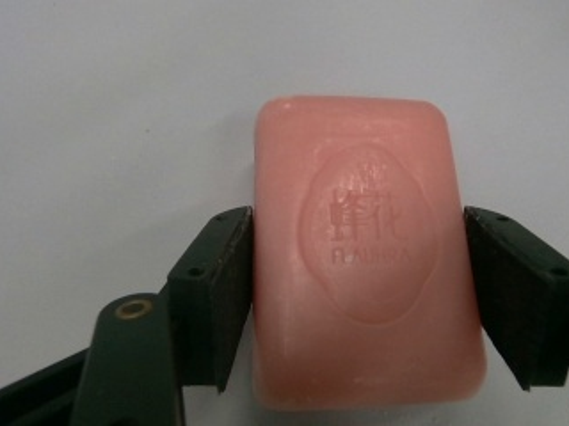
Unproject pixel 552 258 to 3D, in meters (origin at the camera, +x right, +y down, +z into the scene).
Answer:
(0.050, 0.009, 0.068)

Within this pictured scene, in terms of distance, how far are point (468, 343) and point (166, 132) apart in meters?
0.104

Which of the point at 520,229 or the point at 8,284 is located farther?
the point at 8,284

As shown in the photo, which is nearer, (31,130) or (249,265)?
(249,265)

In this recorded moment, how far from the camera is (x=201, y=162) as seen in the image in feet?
0.403

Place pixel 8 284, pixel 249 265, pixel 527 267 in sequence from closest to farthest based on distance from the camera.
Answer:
pixel 527 267 → pixel 249 265 → pixel 8 284

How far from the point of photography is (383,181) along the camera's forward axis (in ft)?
0.279

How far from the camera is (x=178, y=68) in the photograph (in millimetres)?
134

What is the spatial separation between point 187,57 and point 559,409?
159 mm

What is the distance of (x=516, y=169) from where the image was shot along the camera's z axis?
0.413 feet

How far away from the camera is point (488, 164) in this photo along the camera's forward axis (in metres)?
0.126

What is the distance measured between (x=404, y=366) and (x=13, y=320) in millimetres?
100

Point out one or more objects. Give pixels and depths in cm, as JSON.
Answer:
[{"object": "pink soap bar", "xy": [367, 258], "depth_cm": 8.1}]

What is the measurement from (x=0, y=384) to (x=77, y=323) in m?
0.021

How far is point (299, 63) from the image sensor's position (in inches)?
5.37

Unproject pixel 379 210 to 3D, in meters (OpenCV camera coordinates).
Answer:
(0.021, -0.001, 0.083)

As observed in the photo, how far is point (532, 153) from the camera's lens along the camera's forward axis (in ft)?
0.420

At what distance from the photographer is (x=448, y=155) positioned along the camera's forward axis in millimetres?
90
